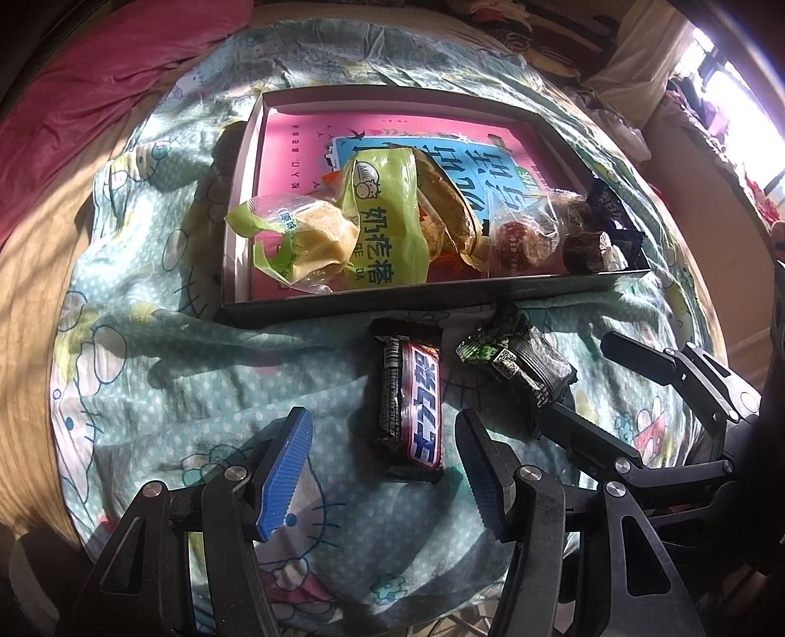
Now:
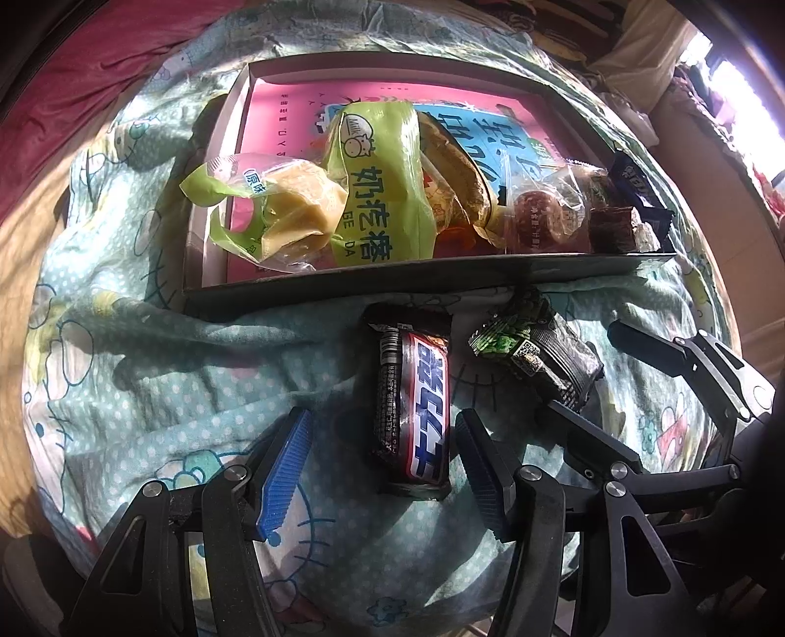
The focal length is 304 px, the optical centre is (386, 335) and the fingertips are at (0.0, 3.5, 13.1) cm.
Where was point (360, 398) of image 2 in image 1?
[367, 395]
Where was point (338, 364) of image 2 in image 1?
[349, 367]
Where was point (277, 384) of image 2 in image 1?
[296, 380]
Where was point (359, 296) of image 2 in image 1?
[366, 313]
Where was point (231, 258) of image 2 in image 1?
[254, 277]
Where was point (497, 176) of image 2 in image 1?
[485, 206]
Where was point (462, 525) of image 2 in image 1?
[454, 506]
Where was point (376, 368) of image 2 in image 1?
[380, 371]
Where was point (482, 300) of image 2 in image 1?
[468, 315]
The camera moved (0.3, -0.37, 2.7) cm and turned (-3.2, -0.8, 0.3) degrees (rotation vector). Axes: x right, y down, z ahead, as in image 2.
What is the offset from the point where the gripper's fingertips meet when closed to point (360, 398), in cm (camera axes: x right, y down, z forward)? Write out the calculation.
Match in image 1: (367, 395)
Lens distortion: small
Corrected for the turn = (367, 395) rotated by (3.2, 0.8, -0.3) degrees = (372, 378)
Disparity in y = 378 - 398 = -20 px
Pixels from centre = 378 - 335 = 43 px
Depth = (focal length * move down - pixels from centre * move ahead) / disparity = (304 * (-0.37) - 43 * 2.7) / (-20) = (-112.48 - 116.1) / (-20) = -228.58 / (-20) = 11.4 cm
Right of the camera = (x - centre x) * depth / focal length = (360 - 386) * 11.4 / 304 = -1.0 cm
Down from the camera = (y - centre y) * depth / focal length = (398 - 335) * 11.4 / 304 = 2.4 cm
Offset = (right, down, depth) - fingertips = (-1.0, 2.4, 11.4) - (0.0, 3.5, 13.1) = (-1.0, -1.1, -1.7) cm
Between the fingers? maybe
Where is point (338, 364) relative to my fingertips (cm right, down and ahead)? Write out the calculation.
Match in image 1: (349, 367)
Lens distortion: small
Corrected for the turn = (349, 367) rotated by (3.2, 0.8, -0.3) degrees = (354, 350)
Disparity in x = 354 - 338 = 16 px
Pixels from centre = 354 - 386 = -32 px
Depth = (focal length * move right - pixels from centre * move ahead) / disparity = (304 * 0.3 - (-32) * 2.7) / 16 = (91.2 - (-86.4)) / 16 = 177.6 / 16 = 11.1 cm
Right of the camera = (x - centre x) * depth / focal length = (338 - 386) * 11.1 / 304 = -1.8 cm
Down from the camera = (y - centre y) * depth / focal length = (364 - 335) * 11.1 / 304 = 1.1 cm
Offset = (right, down, depth) - fingertips = (-1.8, 1.1, 11.1) - (0.0, 3.5, 13.1) = (-1.8, -2.4, -2.0) cm
Between the fingers? no
